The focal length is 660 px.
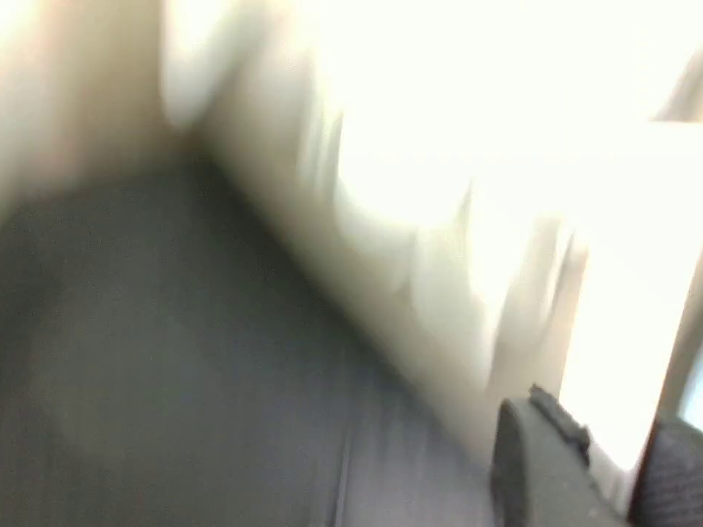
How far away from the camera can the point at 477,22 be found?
0.26 metres

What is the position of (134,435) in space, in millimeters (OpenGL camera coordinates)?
(-85, -68, -258)

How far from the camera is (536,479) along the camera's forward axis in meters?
0.09

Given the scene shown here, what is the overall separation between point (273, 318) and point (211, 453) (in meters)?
0.06

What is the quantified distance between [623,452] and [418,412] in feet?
0.56

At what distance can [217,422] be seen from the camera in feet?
0.86

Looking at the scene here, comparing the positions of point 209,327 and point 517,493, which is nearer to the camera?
point 517,493

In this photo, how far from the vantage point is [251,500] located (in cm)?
25.4

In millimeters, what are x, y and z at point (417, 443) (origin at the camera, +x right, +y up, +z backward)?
(27, -73, -267)

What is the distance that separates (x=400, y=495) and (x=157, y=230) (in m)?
0.15

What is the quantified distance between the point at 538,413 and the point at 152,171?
0.23 m

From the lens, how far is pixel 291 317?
0.28 meters

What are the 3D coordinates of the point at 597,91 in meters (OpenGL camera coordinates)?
(0.095, 0.067, -0.262)

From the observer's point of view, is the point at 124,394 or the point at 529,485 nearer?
the point at 529,485

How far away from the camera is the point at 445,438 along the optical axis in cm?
26.9

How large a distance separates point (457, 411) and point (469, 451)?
0.053ft

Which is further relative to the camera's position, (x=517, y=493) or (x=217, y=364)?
(x=217, y=364)

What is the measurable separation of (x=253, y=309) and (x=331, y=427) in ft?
0.19

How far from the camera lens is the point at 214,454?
258 millimetres

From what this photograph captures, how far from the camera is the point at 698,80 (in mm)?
260

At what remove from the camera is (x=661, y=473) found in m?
0.09
